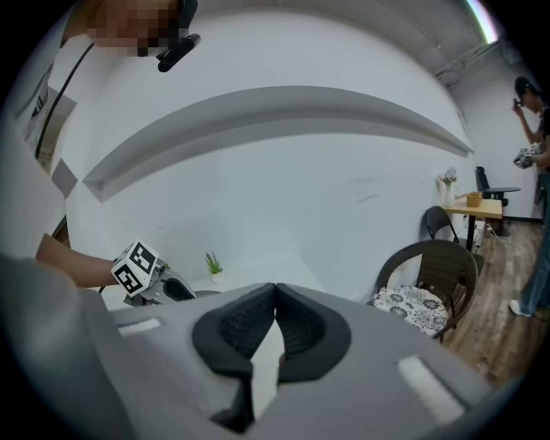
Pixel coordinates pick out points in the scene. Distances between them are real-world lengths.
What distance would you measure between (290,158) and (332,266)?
579 mm

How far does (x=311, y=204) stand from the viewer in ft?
1.944

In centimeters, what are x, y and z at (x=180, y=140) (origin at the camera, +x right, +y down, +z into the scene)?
(-49.1, -40.0, 51.3)

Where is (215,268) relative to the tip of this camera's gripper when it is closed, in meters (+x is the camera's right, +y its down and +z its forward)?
(-0.247, 0.155, 0.386)

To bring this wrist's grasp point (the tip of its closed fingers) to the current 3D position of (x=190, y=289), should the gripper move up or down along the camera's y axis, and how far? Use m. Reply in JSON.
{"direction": "down", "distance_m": 0.130}

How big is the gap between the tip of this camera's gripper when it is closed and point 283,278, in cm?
35.9

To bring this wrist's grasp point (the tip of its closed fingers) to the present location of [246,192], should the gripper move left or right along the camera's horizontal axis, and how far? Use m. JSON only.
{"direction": "left", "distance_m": 0.127}

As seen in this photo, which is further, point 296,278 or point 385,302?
point 385,302

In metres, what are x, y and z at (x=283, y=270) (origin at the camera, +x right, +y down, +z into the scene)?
(0.028, 0.204, 0.493)

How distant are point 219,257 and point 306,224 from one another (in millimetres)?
436

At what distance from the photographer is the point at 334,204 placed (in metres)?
0.603

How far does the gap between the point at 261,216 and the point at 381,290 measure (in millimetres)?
859

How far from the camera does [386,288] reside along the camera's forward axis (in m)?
0.616

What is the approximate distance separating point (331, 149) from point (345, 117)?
26.6 cm

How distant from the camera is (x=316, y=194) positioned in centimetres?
59.2

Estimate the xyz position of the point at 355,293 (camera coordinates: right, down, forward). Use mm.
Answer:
(479, 454, 652)

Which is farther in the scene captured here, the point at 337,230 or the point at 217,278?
the point at 337,230

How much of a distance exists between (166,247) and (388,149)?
1411 mm

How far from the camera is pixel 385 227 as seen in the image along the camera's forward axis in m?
0.644

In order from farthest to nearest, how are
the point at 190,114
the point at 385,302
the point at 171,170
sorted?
the point at 385,302 → the point at 171,170 → the point at 190,114

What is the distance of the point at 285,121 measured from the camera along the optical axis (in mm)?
556

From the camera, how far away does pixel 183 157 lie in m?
0.524

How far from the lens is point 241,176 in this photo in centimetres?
55.7

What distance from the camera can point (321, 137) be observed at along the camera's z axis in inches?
22.75

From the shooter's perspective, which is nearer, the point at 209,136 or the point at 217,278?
the point at 217,278

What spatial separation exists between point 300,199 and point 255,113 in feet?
1.592

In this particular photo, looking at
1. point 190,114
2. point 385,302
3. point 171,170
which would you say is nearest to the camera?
point 190,114
